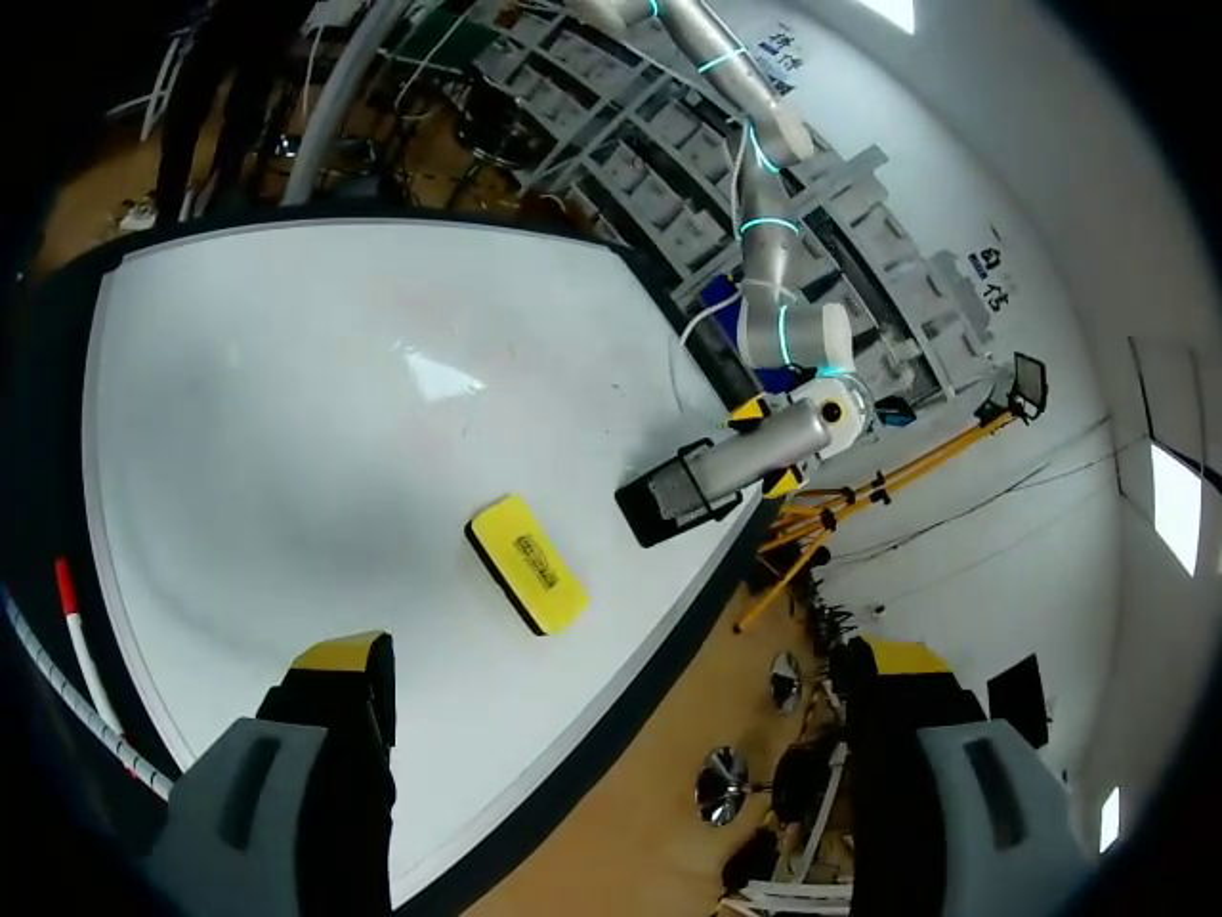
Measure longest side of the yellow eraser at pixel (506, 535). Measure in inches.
4.3 in.
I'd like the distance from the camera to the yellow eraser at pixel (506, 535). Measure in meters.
0.295 m.
